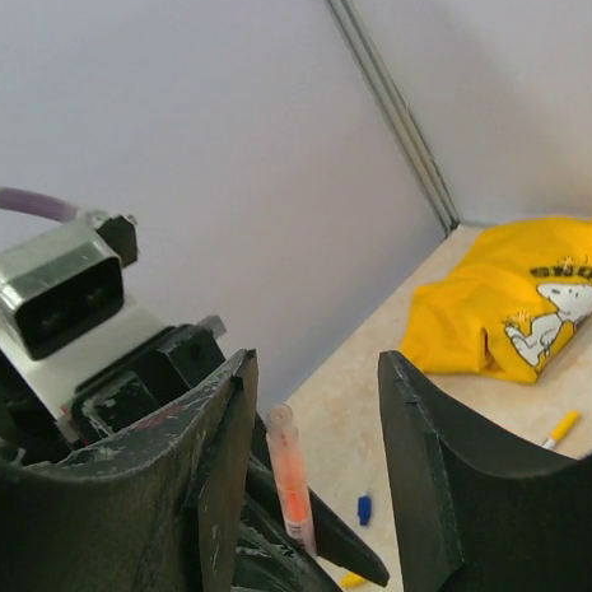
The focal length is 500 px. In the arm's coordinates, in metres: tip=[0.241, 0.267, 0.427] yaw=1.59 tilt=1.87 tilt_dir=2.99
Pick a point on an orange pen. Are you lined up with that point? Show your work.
Orange pen: pixel (283, 433)
Where the gripper would land if it went straight down: below the image
Error right in the image ≈ -0.019 m
Error up in the image ≈ -0.011 m (measured parallel to the ground, though from here the point appears above the landing spot)
Image right, in the arm's axes = (cos(yaw), sin(yaw)) = (cos(1.59), sin(1.59)) = (-0.019, 1.000)
Image up, in the arm's axes = (-sin(yaw), cos(yaw)) = (-1.000, -0.019)
Move = error right × image right + error up × image up = -0.019 × (-0.019, 1.000) + (-0.011) × (-1.000, -0.019) = (0.011, -0.019) m
New position = tip + move = (0.241, 0.267) + (0.011, -0.019) = (0.252, 0.248) m
Length of the move = √(0.011² + (-0.019)²) = 0.022 m
Lined up (within 0.02 m)? 0.022 ≥ 0.02, so no
